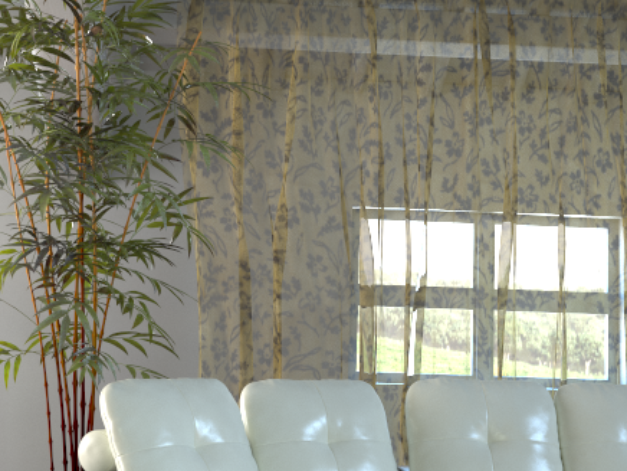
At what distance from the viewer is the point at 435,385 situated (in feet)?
13.4

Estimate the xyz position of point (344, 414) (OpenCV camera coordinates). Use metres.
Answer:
(0.09, 0.54, 3.95)

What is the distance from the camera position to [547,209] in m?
11.2

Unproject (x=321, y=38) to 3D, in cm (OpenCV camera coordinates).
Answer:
(7, -187, 1201)

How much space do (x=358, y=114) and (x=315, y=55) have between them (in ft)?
2.42

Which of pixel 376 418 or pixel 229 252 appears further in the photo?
pixel 229 252

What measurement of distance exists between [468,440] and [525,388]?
0.92 feet

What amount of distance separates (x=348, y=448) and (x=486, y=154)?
8.18m

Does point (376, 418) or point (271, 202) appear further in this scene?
point (271, 202)

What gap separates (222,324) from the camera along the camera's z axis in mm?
12003

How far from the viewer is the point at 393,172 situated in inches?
472

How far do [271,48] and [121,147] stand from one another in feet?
24.3

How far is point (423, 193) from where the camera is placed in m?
11.7

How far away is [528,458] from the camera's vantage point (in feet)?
13.0

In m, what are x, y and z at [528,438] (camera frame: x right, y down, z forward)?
(0.66, 0.62, 4.00)

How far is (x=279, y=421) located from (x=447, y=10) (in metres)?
8.58

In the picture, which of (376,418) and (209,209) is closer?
(376,418)

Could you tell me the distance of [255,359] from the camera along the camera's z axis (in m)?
12.0

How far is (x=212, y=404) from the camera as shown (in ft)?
12.2

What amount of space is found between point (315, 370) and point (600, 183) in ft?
9.95

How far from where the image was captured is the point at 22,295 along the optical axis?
6649 millimetres
